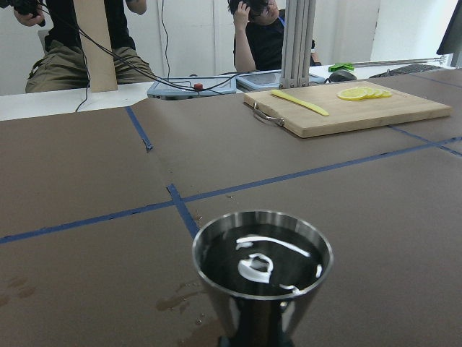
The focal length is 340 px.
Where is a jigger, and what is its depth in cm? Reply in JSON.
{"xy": [263, 262], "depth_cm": 19.0}
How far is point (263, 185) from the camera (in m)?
0.406
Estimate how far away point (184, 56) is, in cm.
258.6
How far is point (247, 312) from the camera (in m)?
0.157
